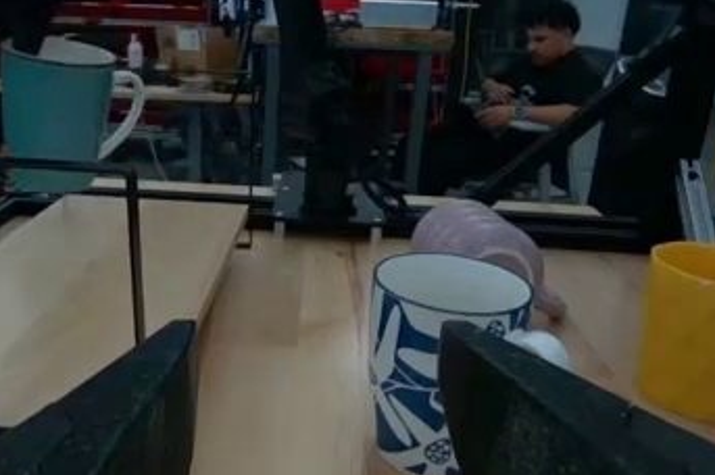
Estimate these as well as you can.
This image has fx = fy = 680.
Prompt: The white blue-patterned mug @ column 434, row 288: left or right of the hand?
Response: Right, no doubt.

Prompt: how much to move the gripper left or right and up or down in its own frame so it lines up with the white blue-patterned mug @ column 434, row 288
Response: It's 0.077 meters right and 0.092 meters down in the gripper's frame.

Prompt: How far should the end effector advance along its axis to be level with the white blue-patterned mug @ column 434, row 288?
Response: About 0.234 meters, forward only.

